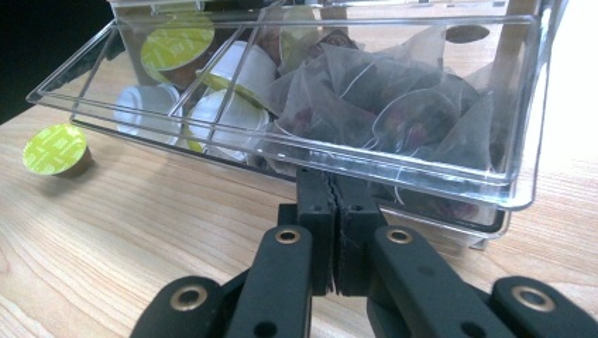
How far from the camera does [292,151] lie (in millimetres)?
144

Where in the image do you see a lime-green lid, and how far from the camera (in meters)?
[54,149], 0.279 meters

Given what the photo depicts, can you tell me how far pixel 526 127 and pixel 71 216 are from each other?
31.8 cm

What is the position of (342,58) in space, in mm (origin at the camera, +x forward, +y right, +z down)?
(178, 25, -64)

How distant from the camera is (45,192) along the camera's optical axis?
0.291m

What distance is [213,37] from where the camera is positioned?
0.197 m

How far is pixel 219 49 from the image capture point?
19.5 centimetres

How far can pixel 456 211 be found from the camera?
0.342 feet

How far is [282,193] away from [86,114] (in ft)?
0.473

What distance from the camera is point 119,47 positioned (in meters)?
0.226

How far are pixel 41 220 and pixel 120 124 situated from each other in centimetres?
15.3

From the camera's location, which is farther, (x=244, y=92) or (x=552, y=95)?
(x=552, y=95)

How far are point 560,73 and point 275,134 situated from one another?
265 millimetres

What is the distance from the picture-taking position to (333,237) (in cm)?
8.1

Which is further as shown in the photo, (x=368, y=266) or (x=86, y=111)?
(x=86, y=111)

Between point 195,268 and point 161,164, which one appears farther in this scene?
point 161,164

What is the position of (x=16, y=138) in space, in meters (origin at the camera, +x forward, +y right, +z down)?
(0.391, -0.362, -0.038)

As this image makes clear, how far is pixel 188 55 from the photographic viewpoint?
192 mm
